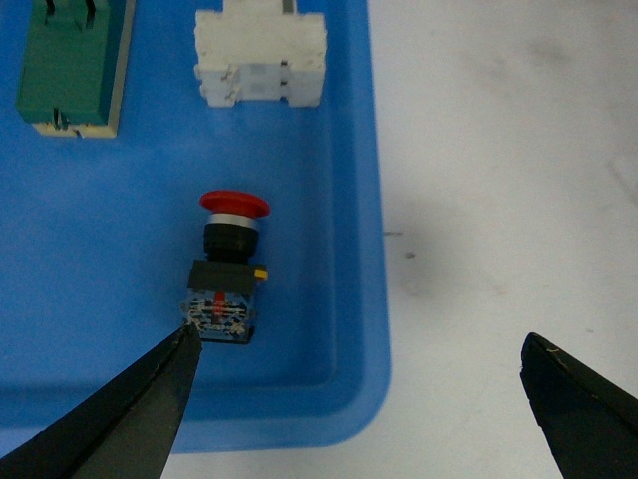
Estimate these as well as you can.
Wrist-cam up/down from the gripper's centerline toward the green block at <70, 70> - Up.
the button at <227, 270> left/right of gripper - Left.
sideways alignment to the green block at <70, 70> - Left by 147 mm.
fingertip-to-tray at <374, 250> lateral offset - Right by 21 mm.
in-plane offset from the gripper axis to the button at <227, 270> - Left by 53 mm and down by 40 mm.
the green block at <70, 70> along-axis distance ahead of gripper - 161 mm.
